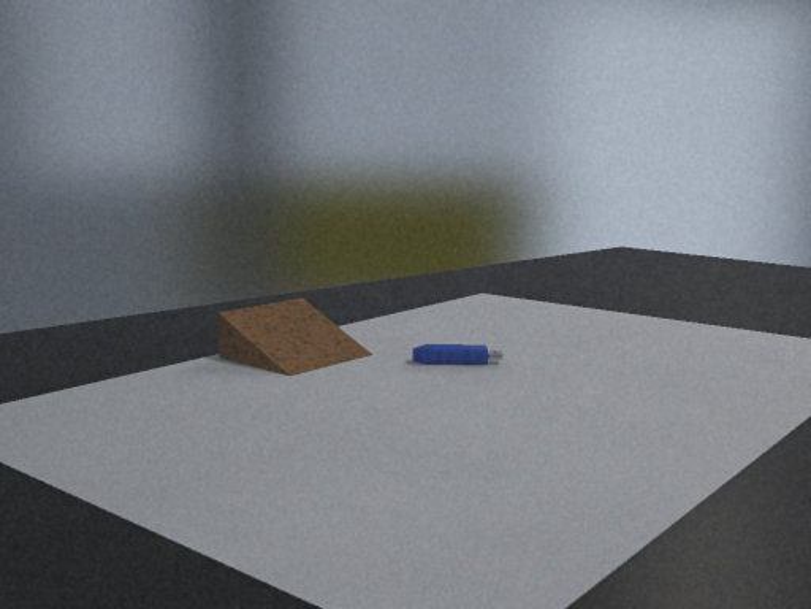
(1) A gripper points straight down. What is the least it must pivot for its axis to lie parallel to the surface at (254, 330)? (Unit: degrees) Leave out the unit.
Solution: 66
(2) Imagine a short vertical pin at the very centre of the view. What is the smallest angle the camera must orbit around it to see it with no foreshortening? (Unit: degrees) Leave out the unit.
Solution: 11
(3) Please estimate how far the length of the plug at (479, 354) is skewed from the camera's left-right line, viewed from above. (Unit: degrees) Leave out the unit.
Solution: 0
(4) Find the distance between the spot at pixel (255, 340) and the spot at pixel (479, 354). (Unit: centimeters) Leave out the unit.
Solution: 10.0
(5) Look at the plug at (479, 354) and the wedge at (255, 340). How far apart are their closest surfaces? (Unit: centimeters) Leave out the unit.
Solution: 2.1
